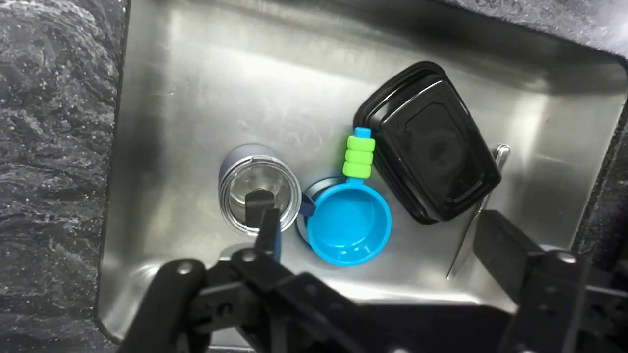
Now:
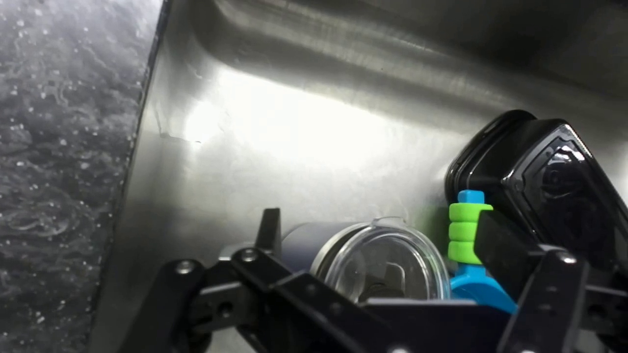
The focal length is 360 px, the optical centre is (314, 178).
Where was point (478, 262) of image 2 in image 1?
[356, 176]
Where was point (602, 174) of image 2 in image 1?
[470, 119]
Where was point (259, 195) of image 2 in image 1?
[215, 125]
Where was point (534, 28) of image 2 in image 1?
[413, 12]
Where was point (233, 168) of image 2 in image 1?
[197, 107]
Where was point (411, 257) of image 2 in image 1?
[281, 175]
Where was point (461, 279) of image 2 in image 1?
[342, 186]
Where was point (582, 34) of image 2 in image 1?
[449, 19]
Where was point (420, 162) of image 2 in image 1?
[334, 103]
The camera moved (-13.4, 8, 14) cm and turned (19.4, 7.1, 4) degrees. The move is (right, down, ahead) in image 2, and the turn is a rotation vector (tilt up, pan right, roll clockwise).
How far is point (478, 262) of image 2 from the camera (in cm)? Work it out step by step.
Same point in image 1: (356, 176)
Lens distortion: small
Without the rotation = (356, 176) rotated by (-19.4, -7.1, -4) degrees = (316, 301)
Parallax in x = 316 − 478 = -162 px
Pixels from centre = 316 − 314 = 2 px
Depth = (focal length × move right − pixels from centre × move ahead) ÷ parallax = (360 × (-13.4) − 2 × 14) ÷ (-162) = (-4824 − 28) ÷ (-162) = -4852 ÷ (-162) = 30.0 cm
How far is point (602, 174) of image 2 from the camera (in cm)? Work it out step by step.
Same point in image 1: (470, 119)
Lens distortion: small
Without the rotation = (470, 119) rotated by (-19.4, -7.1, -4) degrees = (419, 233)
Parallax in x = 419 − 602 = -183 px
Pixels from centre = 419 − 314 = 105 px
Depth = (focal length × move right − pixels from centre × move ahead) ÷ parallax = (360 × (-13.4) − 105 × 14) ÷ (-183) = (-4824 − 1470) ÷ (-183) = -6294 ÷ (-183) = 34.4 cm
